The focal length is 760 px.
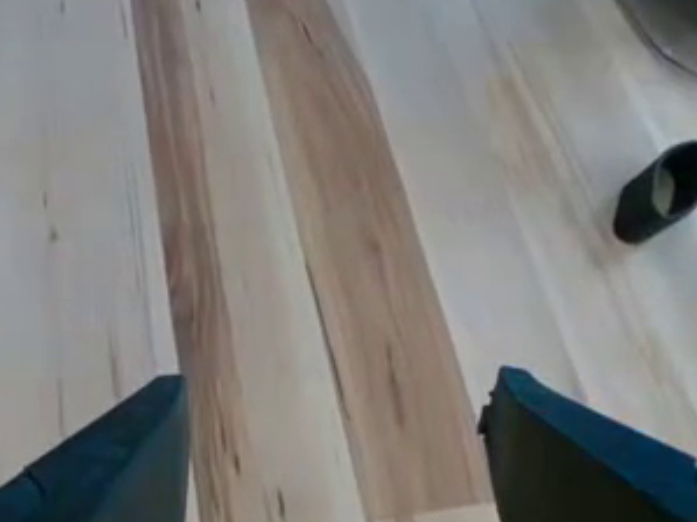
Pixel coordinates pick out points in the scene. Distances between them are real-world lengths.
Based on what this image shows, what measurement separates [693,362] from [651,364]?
0.064 ft

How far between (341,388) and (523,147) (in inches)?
5.43

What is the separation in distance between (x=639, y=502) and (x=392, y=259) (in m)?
0.179

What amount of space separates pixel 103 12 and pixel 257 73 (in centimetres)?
5.7

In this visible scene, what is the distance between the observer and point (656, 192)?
29.9cm

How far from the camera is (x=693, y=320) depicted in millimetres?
290

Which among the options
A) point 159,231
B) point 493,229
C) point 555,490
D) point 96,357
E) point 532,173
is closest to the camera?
point 555,490

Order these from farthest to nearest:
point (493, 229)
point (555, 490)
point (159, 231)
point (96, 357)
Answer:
point (493, 229) > point (159, 231) > point (96, 357) > point (555, 490)

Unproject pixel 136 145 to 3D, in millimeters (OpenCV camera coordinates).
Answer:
(-66, -36, 231)

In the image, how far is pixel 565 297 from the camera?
270 millimetres

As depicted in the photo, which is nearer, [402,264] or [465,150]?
[402,264]

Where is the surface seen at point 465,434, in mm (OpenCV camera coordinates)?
(34, 51, 224)

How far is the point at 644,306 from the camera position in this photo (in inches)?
11.15

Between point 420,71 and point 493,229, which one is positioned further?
point 420,71

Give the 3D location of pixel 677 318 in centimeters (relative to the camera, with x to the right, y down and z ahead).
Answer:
(11.9, 2.1, 28.7)

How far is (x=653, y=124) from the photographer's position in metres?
0.347

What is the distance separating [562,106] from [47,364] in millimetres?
237

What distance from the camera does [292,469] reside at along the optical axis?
0.197m

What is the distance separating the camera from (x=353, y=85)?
28.5 cm

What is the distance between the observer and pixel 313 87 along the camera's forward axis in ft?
0.905

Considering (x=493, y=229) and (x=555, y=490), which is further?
(x=493, y=229)

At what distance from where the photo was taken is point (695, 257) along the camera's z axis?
0.310m

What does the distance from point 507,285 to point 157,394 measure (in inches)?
7.32
